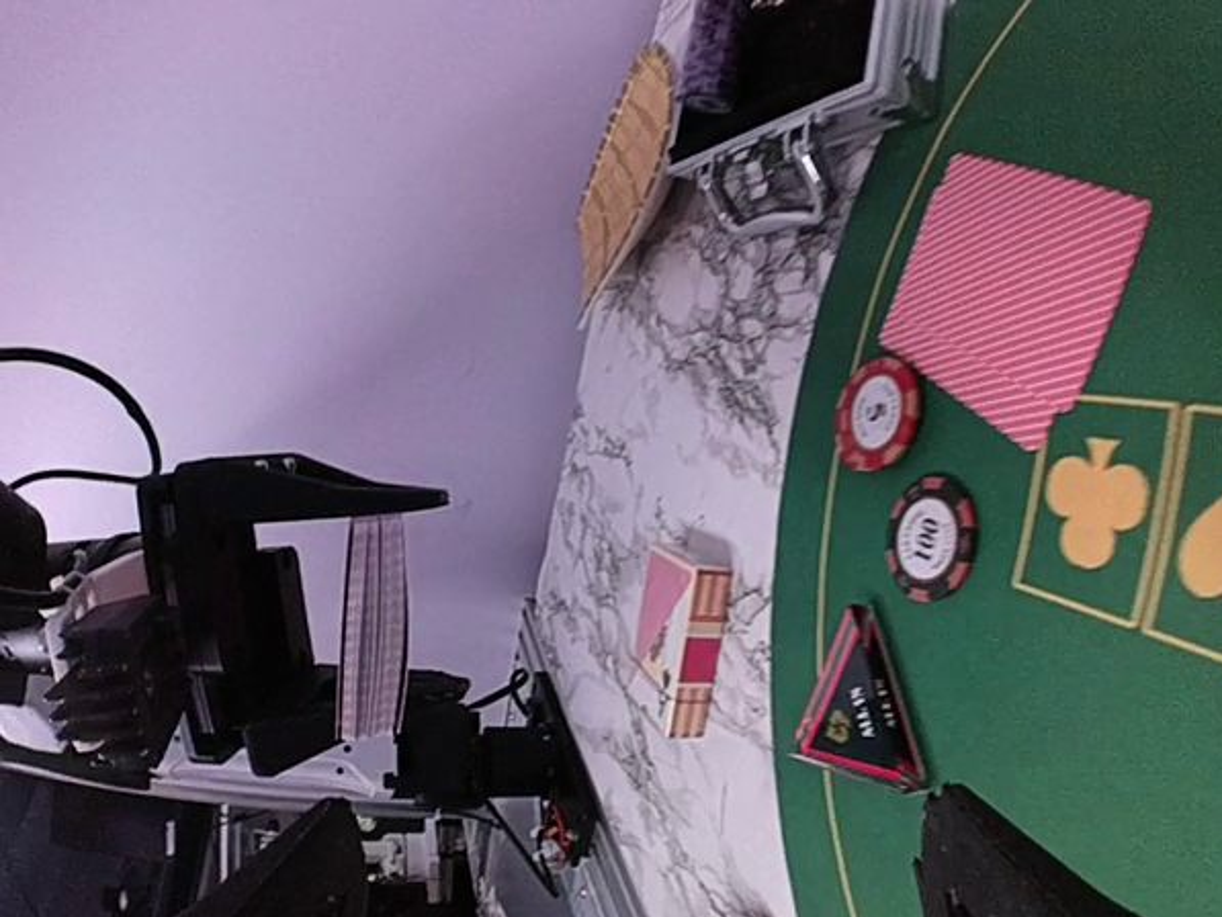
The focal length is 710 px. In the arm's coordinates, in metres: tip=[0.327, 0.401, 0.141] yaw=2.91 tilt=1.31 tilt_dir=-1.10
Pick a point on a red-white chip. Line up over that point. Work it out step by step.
Red-white chip: at (881, 410)
Where the gripper would land: (1112, 760)
Offset right in the picture ≈ -0.064 m
Offset up in the picture ≈ 0.125 m
Picture right, in the arm's axes = (cos(yaw), sin(yaw)) = (cos(2.91), sin(2.91)) = (-0.973, 0.230)
Picture up, in the arm's axes = (-sin(yaw), cos(yaw)) = (-0.230, -0.973)
Move = offset right * picture right + offset up * picture up = -0.064 * (-0.973, 0.230) + 0.125 * (-0.230, -0.973) = (0.034, -0.136) m
New position = tip + move = (0.327, 0.401) + (0.034, -0.136) = (0.361, 0.265) m
Length of the move = sqrt(0.034^2 + (-0.136)^2) = 0.140 m
Lined up before the move (within 0.02 m)? 0.140 >= 0.02, so no
